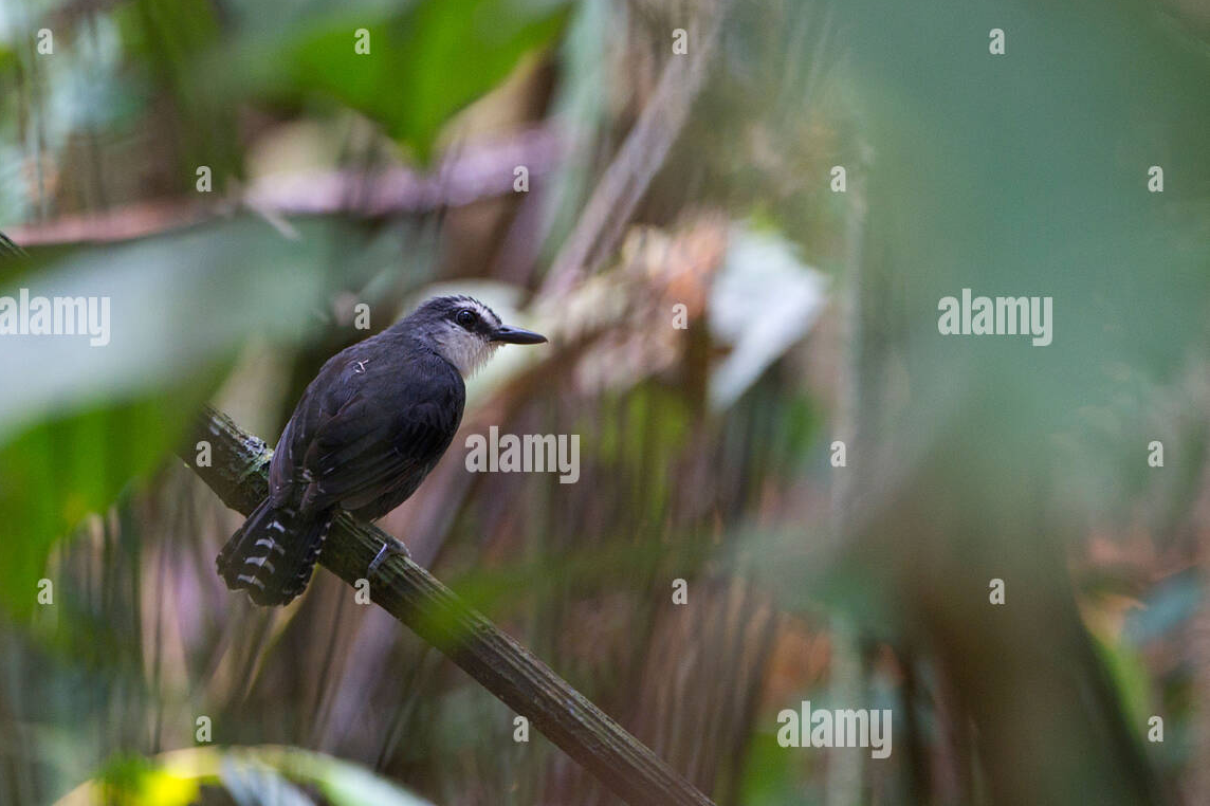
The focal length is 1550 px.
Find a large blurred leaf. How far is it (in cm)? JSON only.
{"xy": [78, 394], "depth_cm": 48.4}
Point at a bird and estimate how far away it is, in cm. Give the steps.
Location: (363, 441)
Edge pixels: (234, 590), (481, 304)
Size in pixels = √((481 − 234)² + (590 − 304)²) = 378 px
Real size ≈ 13.1 cm
Depth = focal length × real size / size in pixels = 1550 × 13.1 / 378 = 53.7 cm
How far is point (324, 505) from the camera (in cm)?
50.7
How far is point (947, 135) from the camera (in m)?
0.368
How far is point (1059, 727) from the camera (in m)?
0.479
